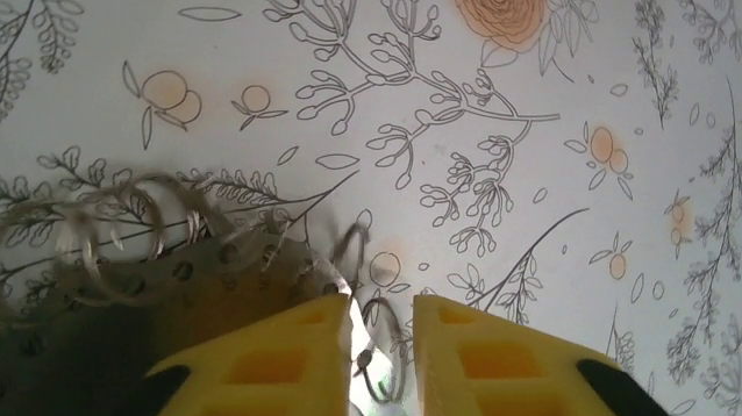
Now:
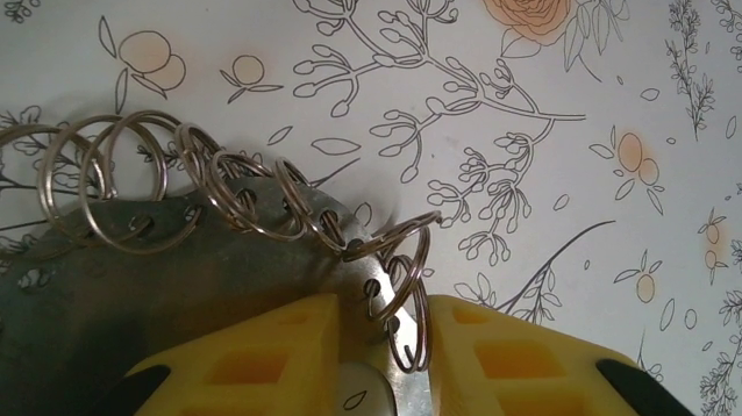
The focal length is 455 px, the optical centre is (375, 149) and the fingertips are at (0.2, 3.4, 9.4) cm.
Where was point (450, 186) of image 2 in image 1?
[440, 189]
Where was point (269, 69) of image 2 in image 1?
[274, 96]
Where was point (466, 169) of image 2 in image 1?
[454, 172]
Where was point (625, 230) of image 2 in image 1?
[598, 216]
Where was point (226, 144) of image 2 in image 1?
[241, 167]
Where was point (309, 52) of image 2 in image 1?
[309, 78]
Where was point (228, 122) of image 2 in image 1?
[242, 147]
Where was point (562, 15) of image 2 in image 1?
[536, 23]
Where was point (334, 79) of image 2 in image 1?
[332, 101]
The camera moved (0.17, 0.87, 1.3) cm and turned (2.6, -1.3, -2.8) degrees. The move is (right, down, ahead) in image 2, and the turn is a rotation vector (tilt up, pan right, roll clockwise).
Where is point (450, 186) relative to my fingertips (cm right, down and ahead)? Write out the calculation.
Same point in image 1: (440, 189)
Lens distortion: small
With the camera's turn undone = (440, 189) rotated by (-2.6, 1.3, 2.8) degrees = (448, 213)
Parallax in y = 213 − 186 = 27 px
Pixels from centre = 213 − 149 = 64 px
Depth = (focal length × move down − pixels from centre × move ahead) ÷ parallax = (455 × 0.87 − 64 × 1.3) ÷ 27 = (395.85 − 83.2) ÷ 27 = 312.65 ÷ 27 = 11.6 cm
Right of the camera = (x − centre x) × depth ÷ focal length = (450 − 375) × 11.6 ÷ 455 = 1.9 cm
Down from the camera = (y − centre y) × depth ÷ focal length = (186 − 149) × 11.6 ÷ 455 = 0.9 cm
From the fingertips = (right, down, depth) − fingertips = (1.9, 0.9, 11.6) − (0.2, 3.4, 9.4) = (1.7, -2.5, 2.2) cm
Between the fingers? no
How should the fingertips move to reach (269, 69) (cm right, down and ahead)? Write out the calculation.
Same point in image 1: (274, 96)
Lens distortion: small
With the camera's turn undone = (274, 96) rotated by (-2.6, 1.3, 2.8) degrees = (287, 112)
Parallax in y = 112 − 69 = 43 px
Pixels from centre = 112 − 149 = -37 px
Depth = (focal length × move down − pixels from centre × move ahead) ÷ parallax = (455 × 0.87 − (-37) × 1.3) ÷ 43 = (395.85 − (-48.1)) ÷ 43 = 443.95 ÷ 43 = 10.3 cm
Right of the camera = (x − centre x) × depth ÷ focal length = (269 − 375) × 10.3 ÷ 455 = -2.4 cm
Down from the camera = (y − centre y) × depth ÷ focal length = (69 − 149) × 10.3 ÷ 455 = -1.8 cm
From the fingertips = (right, down, depth) − fingertips = (-2.4, -1.8, 10.3) − (0.2, 3.4, 9.4) = (-2.6, -5.2, 0.9) cm
Between the fingers? no
